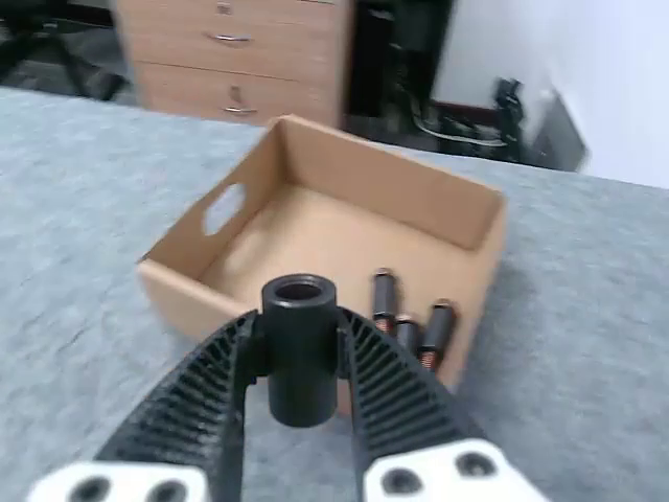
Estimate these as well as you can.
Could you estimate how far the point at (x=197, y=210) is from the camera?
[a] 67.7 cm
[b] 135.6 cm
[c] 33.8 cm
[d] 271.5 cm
c
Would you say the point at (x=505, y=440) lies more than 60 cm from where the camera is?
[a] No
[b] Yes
a
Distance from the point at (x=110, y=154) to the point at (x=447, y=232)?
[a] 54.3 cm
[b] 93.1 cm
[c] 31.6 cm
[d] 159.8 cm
c
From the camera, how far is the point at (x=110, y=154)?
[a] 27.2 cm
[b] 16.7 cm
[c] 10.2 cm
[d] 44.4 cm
d
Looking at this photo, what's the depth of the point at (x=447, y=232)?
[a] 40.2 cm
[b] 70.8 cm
a
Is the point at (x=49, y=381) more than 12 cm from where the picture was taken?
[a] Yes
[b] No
a
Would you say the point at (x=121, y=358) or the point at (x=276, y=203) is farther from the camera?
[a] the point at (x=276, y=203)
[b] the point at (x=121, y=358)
a
